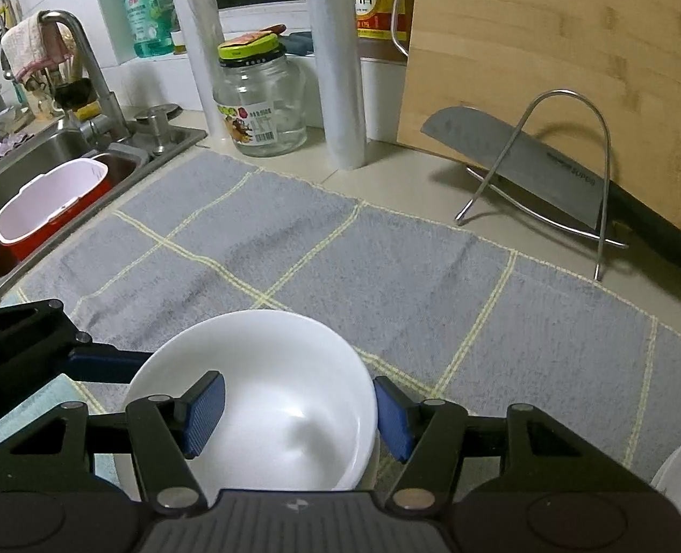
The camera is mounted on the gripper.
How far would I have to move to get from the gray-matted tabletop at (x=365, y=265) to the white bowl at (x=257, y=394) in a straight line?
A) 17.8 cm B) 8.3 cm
A) 17.8 cm
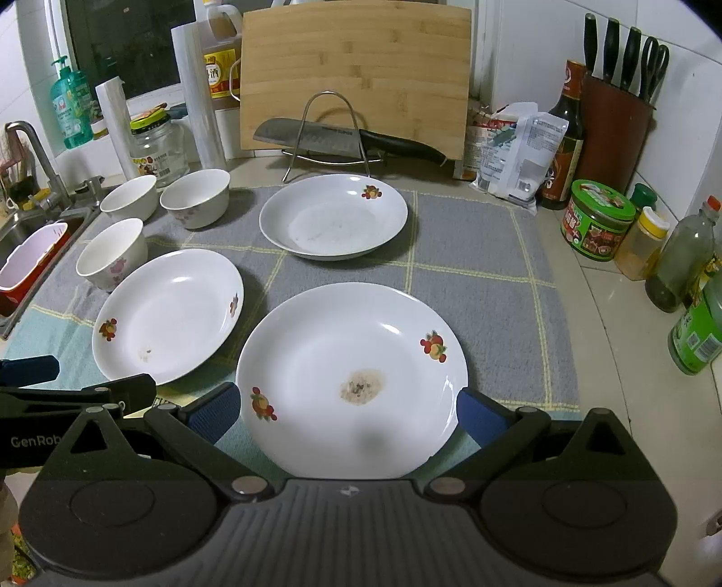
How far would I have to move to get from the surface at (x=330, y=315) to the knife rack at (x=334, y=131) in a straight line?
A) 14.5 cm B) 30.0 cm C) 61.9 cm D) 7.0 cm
B) 30.0 cm
